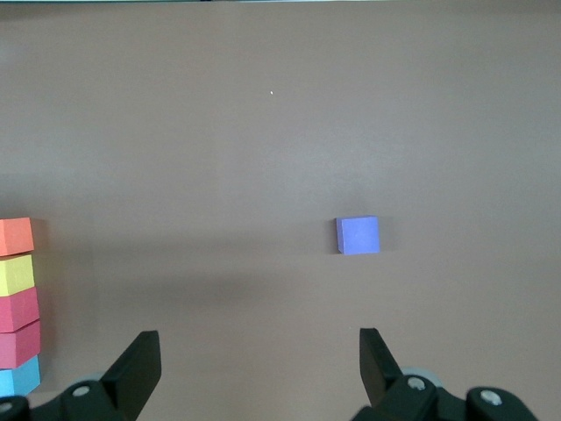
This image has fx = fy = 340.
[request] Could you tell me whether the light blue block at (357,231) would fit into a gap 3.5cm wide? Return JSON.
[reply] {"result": false}
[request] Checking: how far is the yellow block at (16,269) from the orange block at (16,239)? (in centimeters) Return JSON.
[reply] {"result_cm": 5.3}
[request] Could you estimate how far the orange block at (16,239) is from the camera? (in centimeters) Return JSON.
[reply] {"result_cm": 57.8}
